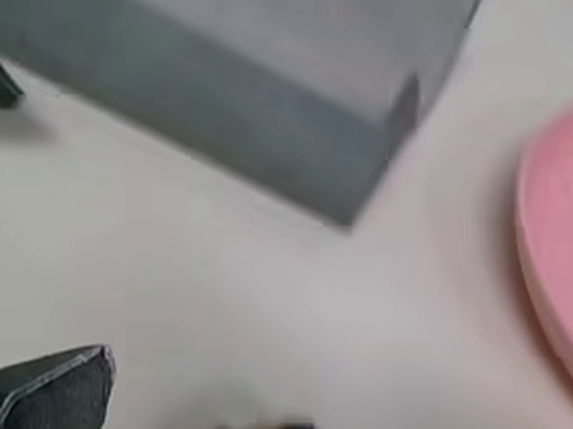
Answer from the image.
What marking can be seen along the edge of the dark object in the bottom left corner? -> A thin, pale, worn-looking line runs along its edge.
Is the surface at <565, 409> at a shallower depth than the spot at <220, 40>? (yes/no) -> Yes.
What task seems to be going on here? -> A gripper seems to be working over a pale surface with objects on it, but the exact task isn't clear.
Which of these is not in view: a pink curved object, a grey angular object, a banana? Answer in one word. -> Banana
